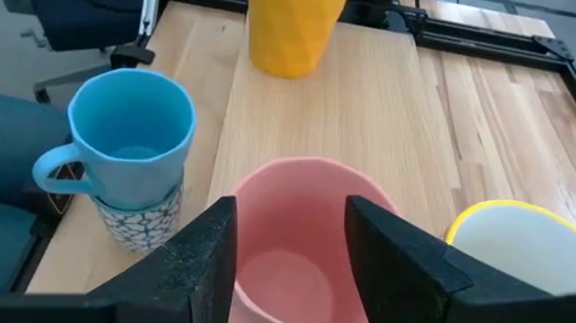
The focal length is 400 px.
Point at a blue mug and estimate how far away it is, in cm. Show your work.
Position in the image: (132, 111)
Edge pixels: (101, 199), (133, 68)
Apparent size = sqrt((133 - 101)**2 + (199 - 68)**2) = 135 px
Actual size ~ 10.6 cm
Distance = focal length * actual size / apparent size = 400 * 10.6 / 135 = 31.4 cm
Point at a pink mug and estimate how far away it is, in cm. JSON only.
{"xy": [316, 306], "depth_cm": 24.7}
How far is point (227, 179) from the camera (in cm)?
30.2
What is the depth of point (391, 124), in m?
0.36
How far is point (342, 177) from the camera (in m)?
0.20
